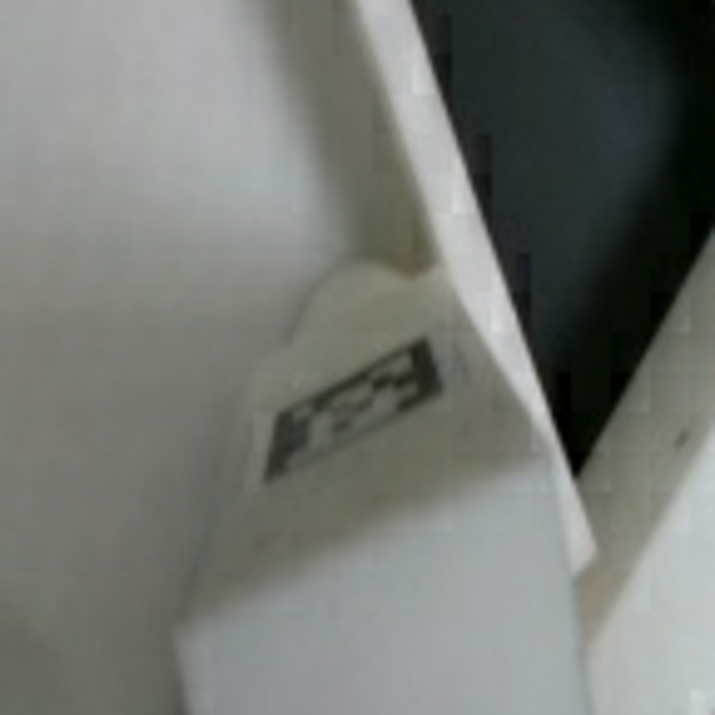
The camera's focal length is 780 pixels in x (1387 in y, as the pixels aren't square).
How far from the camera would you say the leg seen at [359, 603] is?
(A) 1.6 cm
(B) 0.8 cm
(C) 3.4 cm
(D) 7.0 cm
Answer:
D
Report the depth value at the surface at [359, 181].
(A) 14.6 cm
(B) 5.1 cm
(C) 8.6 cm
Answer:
A
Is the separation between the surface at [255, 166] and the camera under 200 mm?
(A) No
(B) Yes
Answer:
B
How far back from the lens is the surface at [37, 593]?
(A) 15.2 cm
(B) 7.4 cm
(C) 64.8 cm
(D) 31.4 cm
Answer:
A
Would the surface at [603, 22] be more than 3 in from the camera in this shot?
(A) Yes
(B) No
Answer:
A
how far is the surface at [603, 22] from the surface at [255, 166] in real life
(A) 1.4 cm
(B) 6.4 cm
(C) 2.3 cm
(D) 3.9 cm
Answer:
B
